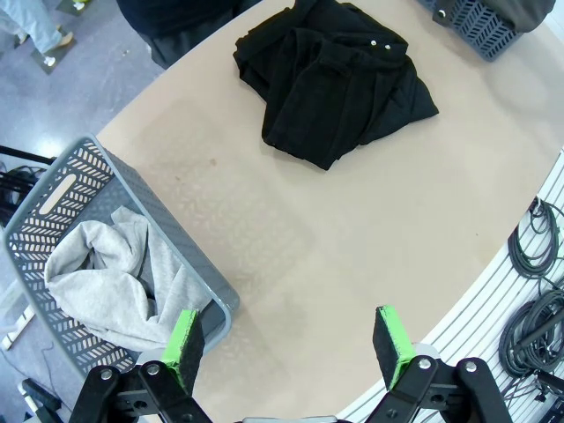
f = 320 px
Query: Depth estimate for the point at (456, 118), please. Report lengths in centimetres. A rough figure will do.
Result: 46cm
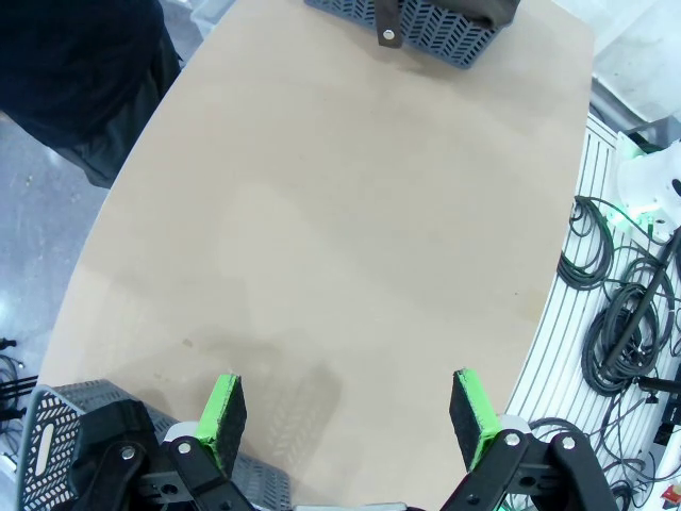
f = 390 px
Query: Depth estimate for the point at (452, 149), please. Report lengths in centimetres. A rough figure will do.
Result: 49cm
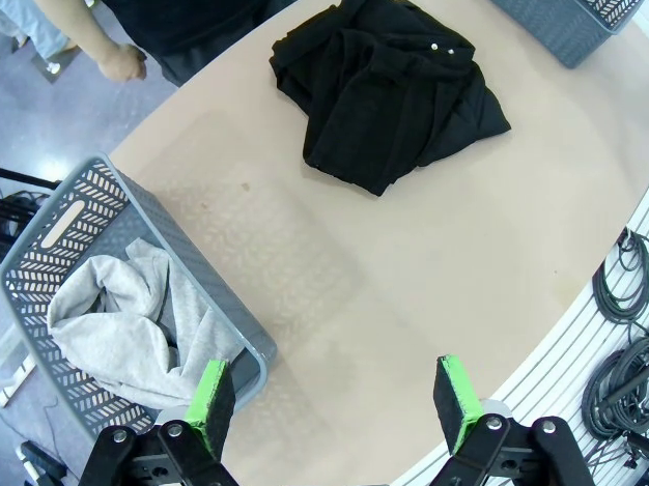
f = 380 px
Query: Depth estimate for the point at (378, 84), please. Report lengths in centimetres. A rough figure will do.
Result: 38cm
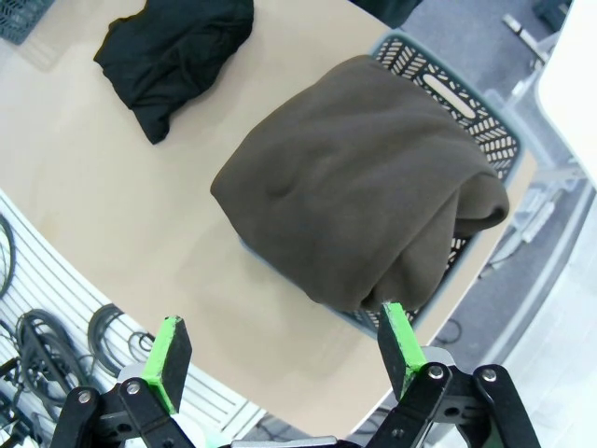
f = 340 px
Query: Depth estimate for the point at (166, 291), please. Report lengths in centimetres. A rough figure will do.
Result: 46cm
